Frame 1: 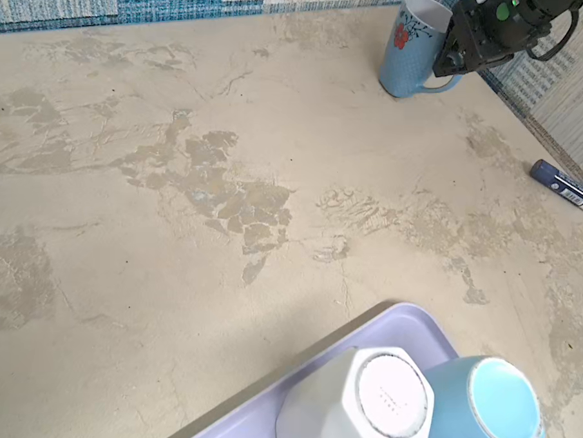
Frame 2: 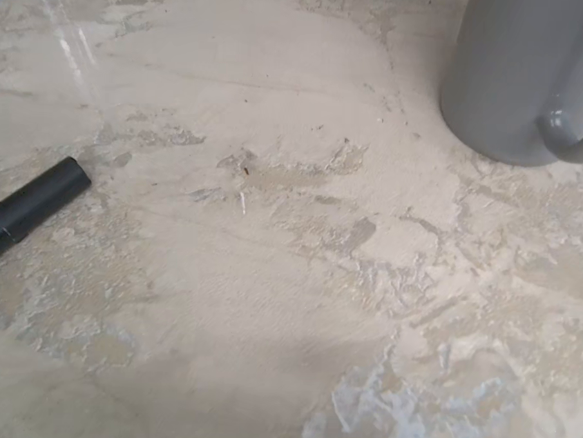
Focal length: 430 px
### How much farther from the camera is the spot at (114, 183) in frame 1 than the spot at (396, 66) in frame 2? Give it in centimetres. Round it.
15 cm.

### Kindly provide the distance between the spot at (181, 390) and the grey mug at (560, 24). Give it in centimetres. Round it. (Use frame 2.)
~19 cm.

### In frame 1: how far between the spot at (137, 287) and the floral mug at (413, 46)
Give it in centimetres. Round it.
~42 cm.

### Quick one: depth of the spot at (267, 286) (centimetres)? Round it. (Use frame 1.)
~40 cm.

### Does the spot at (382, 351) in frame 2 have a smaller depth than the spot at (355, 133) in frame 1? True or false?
True.

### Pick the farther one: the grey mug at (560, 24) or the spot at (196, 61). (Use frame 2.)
The spot at (196, 61).

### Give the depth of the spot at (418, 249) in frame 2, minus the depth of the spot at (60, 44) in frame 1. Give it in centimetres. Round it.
-30 cm.

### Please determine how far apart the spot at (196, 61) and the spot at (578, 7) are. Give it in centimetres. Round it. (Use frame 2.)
~19 cm.

